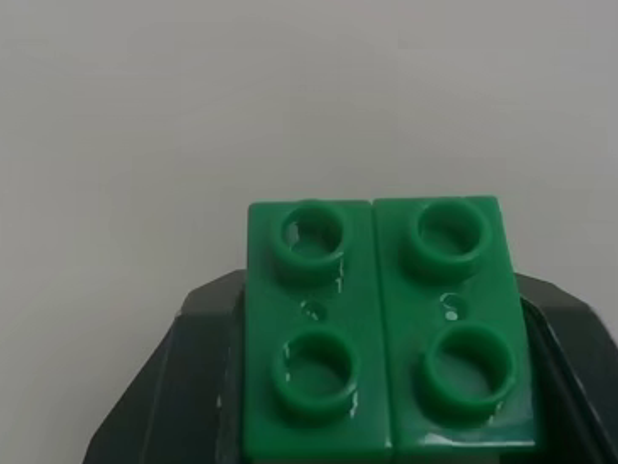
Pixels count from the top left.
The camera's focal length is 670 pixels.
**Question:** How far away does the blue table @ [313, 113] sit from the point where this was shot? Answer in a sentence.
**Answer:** I don't see the blue table anywhere in the frame.

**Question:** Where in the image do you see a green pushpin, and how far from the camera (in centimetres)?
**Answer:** I don't see the green pushpin anywhere in the frame.

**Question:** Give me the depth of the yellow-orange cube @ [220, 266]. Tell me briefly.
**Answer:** I don't see a yellow-orange cube.

**Question:** Camera-to-green brick @ [395, 342] range? Answer in a sentence.
**Answer:** The camera is separated from the green brick @ [395, 342] by 7.3 cm.

**Question:** what is distance of the spot at [324, 214] to the camera
Answer in a sentence.
**Answer:** Looking through the camera, the spot at [324, 214] is about 7.8 cm away.

